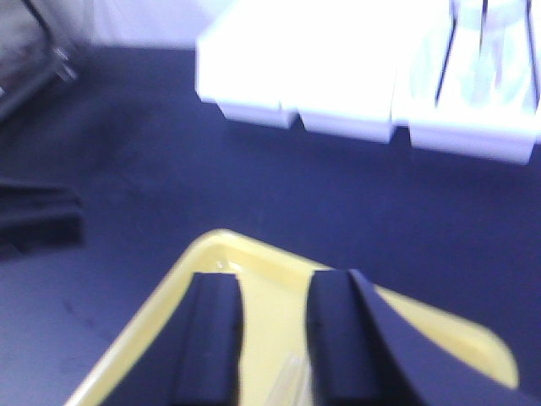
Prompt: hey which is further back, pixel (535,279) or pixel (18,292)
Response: pixel (18,292)

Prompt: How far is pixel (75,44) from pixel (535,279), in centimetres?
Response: 109.2

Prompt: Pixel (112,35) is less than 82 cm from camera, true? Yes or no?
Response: no

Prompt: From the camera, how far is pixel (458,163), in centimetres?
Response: 49.7

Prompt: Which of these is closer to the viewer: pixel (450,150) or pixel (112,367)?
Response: pixel (112,367)

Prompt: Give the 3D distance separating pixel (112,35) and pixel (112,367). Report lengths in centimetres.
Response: 91.0

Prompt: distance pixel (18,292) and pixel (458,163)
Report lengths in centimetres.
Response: 58.6

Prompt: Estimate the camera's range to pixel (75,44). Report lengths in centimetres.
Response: 106.0

